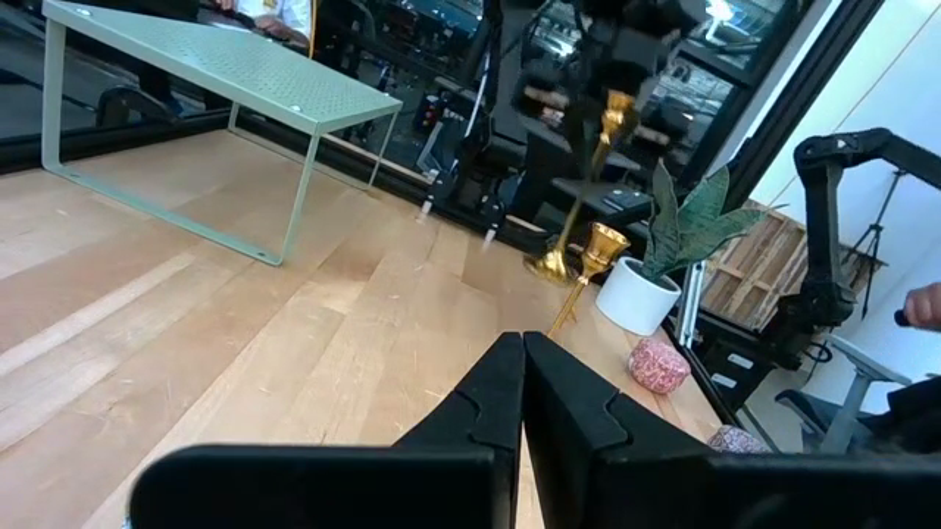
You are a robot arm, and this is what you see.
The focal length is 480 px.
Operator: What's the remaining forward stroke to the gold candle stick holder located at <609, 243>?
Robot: 36.3 cm.
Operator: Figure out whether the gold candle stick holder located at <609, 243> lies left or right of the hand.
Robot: Right.
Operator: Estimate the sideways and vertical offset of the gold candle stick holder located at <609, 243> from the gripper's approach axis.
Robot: Right 12.4 cm; down 8.3 cm.
